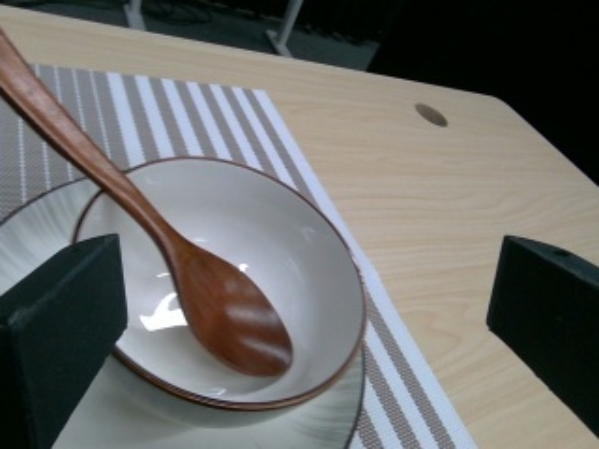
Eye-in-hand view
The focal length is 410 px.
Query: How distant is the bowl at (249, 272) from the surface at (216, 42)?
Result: Approximately 78 in.
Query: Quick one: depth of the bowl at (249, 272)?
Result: Approximately 8 in.
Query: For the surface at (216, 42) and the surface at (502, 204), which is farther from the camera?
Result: The surface at (216, 42).
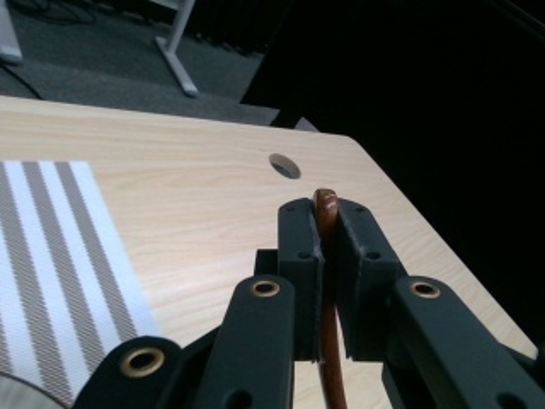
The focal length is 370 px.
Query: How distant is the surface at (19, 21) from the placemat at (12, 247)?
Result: Approximately 70 in.
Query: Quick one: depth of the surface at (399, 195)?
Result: Approximately 25 in.
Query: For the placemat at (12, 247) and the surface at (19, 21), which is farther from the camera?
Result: The surface at (19, 21).
